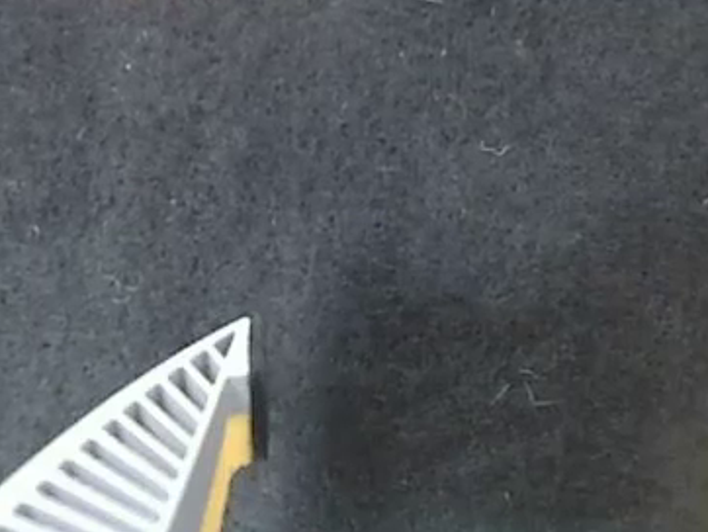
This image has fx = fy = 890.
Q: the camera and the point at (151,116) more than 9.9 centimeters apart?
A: Yep
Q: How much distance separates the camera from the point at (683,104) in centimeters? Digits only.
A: 14.1
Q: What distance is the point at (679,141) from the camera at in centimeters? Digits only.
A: 14.1
